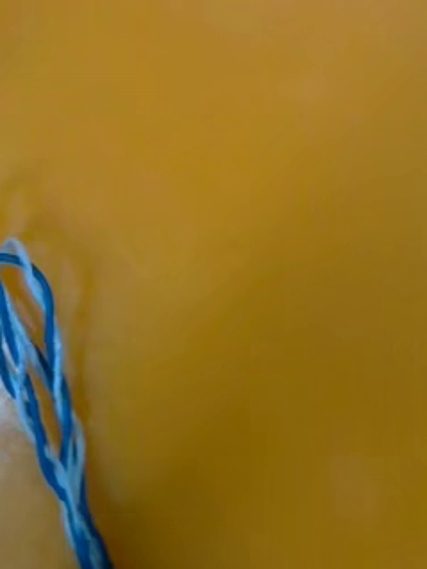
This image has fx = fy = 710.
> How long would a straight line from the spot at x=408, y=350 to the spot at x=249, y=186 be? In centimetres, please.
3.4 centimetres
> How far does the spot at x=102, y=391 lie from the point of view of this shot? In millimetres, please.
108 millimetres
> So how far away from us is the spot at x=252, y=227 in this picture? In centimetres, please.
10.2 centimetres
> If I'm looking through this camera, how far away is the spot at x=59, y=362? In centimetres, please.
10.6 centimetres
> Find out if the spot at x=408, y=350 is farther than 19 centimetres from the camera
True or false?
False
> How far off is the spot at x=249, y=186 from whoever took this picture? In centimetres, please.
10.1 centimetres
